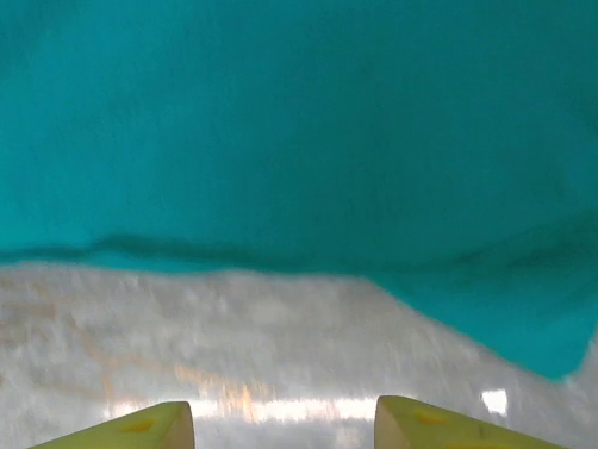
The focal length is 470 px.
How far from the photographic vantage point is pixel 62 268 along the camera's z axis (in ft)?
0.524

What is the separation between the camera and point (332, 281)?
147 mm

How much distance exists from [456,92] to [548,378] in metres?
0.090

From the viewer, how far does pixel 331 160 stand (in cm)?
14.0

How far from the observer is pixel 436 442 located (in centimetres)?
7.1

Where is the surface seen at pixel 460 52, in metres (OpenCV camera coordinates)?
(0.045, -0.048, 0.135)

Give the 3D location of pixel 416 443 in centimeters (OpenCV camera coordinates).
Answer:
(1.8, 3.4, 7.0)

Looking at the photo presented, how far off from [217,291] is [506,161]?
97mm

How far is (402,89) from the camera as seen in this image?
0.451ft

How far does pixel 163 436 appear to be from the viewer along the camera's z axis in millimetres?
73

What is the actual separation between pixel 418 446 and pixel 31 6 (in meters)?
0.161

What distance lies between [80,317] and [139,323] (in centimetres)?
2.3

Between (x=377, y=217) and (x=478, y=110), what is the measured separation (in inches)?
1.63

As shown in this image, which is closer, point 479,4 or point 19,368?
point 479,4

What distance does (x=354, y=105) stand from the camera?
139 mm

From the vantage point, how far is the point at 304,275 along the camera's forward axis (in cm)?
14.8

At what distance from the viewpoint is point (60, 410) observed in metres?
0.166

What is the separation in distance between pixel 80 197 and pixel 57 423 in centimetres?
8.8

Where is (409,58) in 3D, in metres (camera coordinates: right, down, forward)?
(0.031, -0.047, 0.136)

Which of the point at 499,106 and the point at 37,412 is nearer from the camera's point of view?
the point at 499,106
